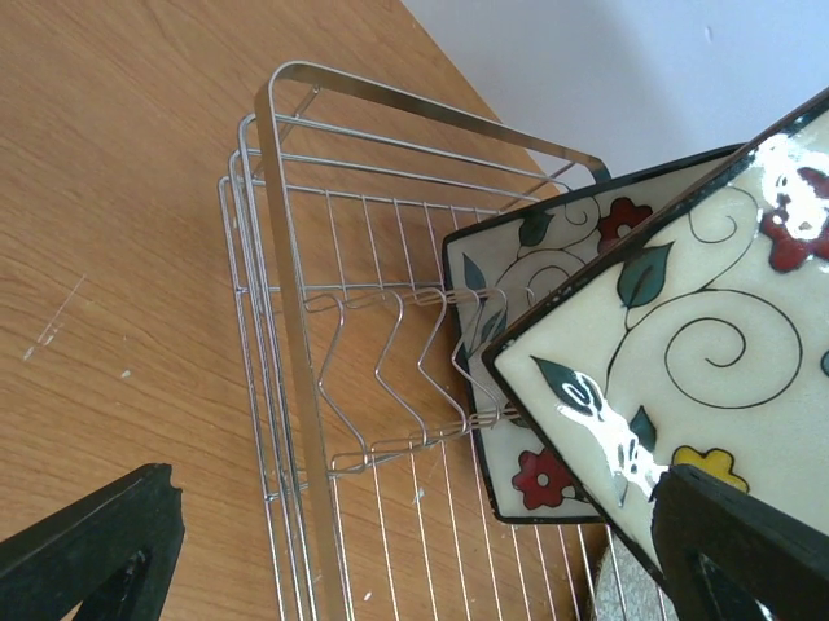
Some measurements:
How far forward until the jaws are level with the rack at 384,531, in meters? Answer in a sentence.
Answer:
Ignoring sideways offset, the rack at 384,531 is ahead of the fingertips along the tool axis by 0.168 meters.
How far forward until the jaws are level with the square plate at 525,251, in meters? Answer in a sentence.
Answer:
Ignoring sideways offset, the square plate at 525,251 is ahead of the fingertips along the tool axis by 0.268 meters.
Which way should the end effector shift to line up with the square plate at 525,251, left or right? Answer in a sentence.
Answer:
Relative to the end effector, the square plate at 525,251 falls on the right.
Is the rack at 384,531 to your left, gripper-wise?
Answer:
Yes
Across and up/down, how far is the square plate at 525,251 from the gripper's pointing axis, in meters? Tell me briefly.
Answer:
Move 0.075 meters right and 0.038 meters down.
